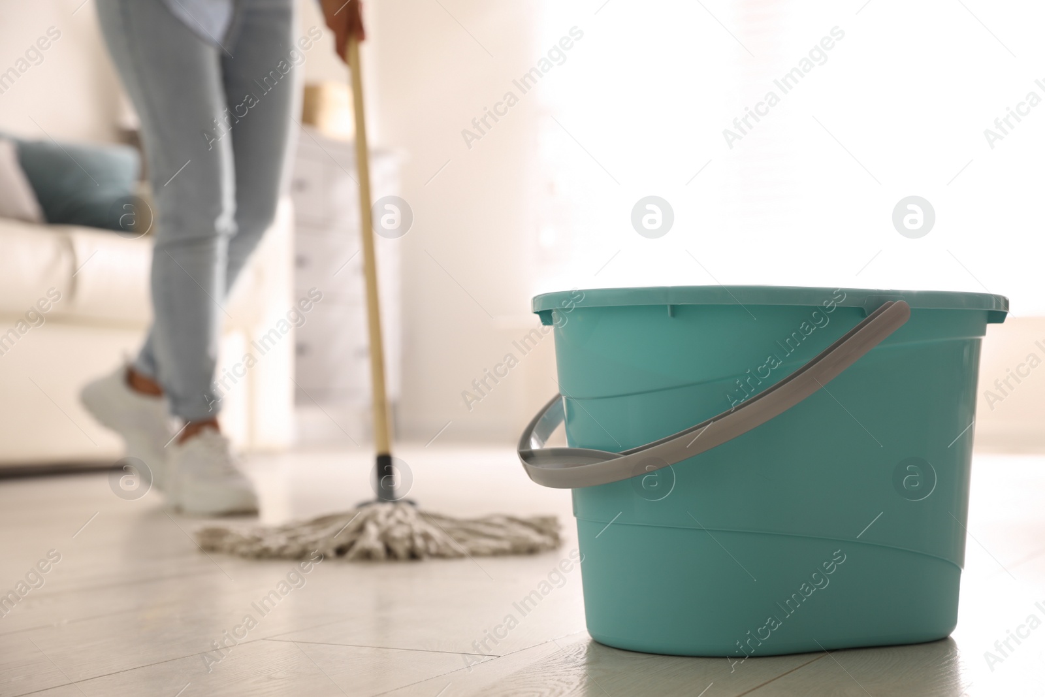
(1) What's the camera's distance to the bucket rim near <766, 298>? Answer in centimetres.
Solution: approx. 111 centimetres
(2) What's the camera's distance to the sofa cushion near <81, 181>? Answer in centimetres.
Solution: approx. 320 centimetres
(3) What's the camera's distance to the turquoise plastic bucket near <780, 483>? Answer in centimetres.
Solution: approx. 112 centimetres
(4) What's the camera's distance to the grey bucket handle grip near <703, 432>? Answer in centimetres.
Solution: approx. 109 centimetres
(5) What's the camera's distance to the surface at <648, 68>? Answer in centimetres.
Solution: approx. 375 centimetres
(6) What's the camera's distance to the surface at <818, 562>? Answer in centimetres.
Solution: approx. 113 centimetres
